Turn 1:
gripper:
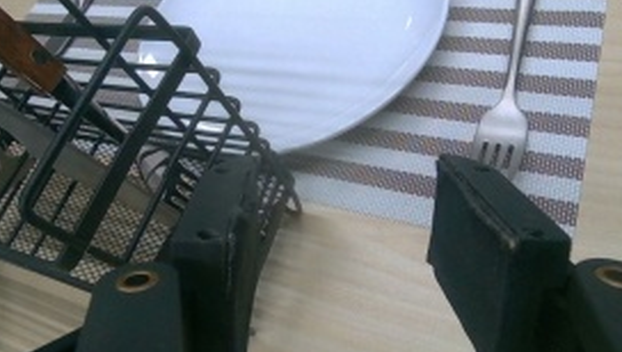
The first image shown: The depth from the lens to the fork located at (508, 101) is 25 centimetres.
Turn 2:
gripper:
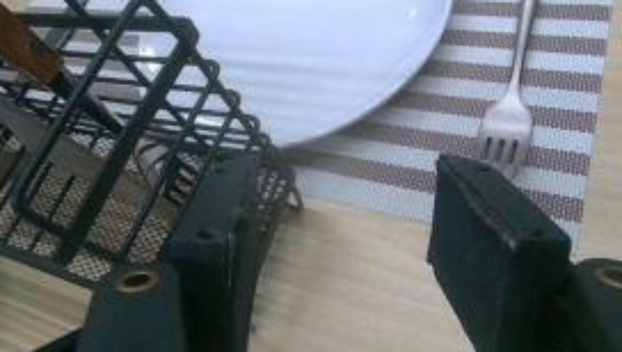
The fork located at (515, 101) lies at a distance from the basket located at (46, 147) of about 21 centimetres.
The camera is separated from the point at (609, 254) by 20 centimetres.
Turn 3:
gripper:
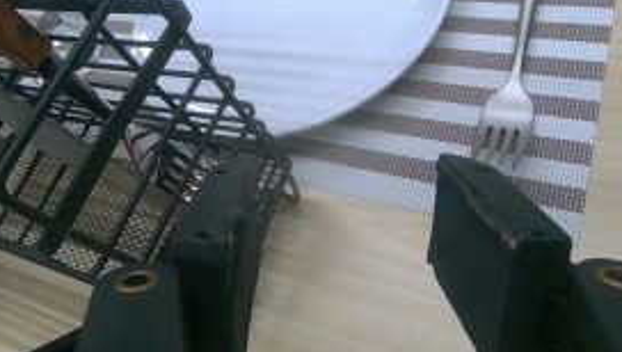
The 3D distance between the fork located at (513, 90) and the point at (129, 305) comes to 22 centimetres.
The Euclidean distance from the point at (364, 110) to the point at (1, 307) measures 23 centimetres.
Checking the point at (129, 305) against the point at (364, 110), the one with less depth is the point at (129, 305).
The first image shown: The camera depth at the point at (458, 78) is 27 centimetres.
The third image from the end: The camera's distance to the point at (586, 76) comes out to 25 centimetres.
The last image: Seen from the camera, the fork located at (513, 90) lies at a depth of 24 centimetres.
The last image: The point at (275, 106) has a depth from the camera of 27 centimetres.
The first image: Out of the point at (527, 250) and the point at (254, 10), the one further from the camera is the point at (254, 10).
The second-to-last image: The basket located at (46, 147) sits 11 centimetres from the camera.
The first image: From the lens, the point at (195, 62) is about 15 centimetres away.
